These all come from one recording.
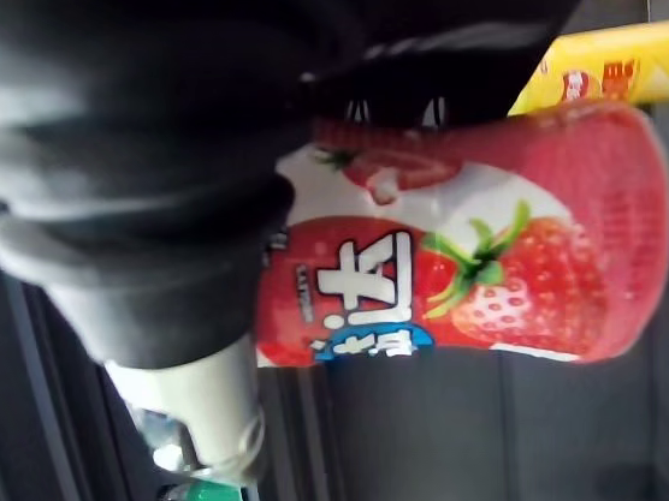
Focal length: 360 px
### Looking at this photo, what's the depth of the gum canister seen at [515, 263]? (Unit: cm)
8

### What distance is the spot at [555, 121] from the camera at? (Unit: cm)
8

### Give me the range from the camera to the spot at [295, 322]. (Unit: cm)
9

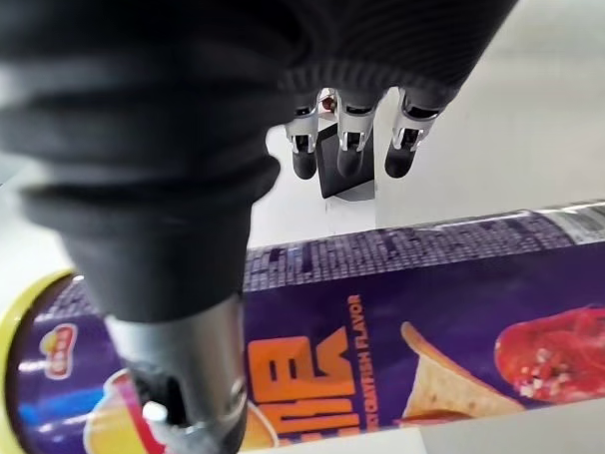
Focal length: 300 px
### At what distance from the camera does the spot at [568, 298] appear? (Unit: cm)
9

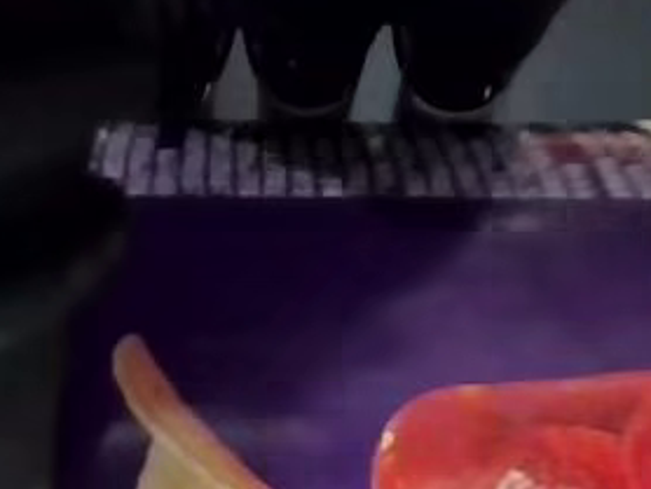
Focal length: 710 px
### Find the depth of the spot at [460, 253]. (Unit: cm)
8

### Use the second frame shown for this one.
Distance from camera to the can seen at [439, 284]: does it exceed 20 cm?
no

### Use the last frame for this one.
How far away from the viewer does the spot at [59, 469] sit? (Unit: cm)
7

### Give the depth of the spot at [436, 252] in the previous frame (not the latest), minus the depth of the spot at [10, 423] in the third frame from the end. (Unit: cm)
-36

